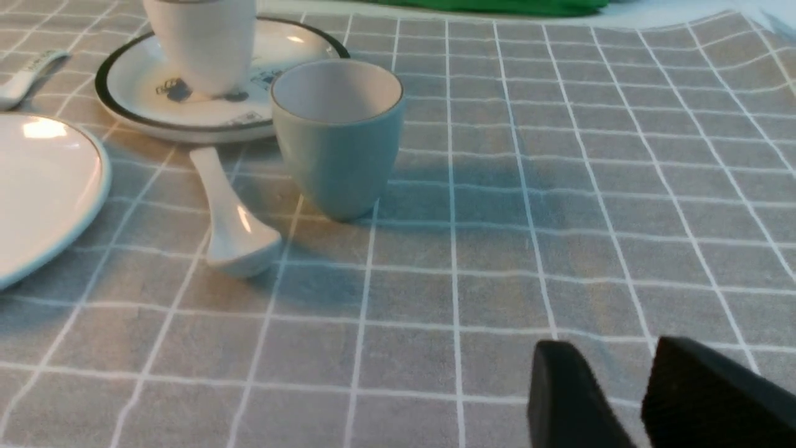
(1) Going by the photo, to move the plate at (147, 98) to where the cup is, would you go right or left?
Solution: right
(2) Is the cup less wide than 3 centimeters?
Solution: no
